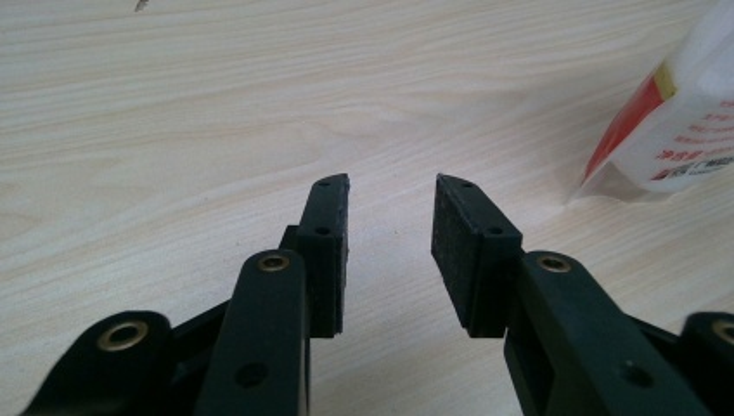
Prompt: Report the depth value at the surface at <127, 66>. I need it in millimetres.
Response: 193 mm.

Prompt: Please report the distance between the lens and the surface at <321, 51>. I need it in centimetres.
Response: 21.6 cm.

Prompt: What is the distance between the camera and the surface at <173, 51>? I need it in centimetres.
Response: 20.3 cm.

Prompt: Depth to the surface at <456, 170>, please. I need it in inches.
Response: 7.0 in.

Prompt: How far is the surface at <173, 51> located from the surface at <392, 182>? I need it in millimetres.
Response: 142 mm.

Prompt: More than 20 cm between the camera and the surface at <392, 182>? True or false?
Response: False.

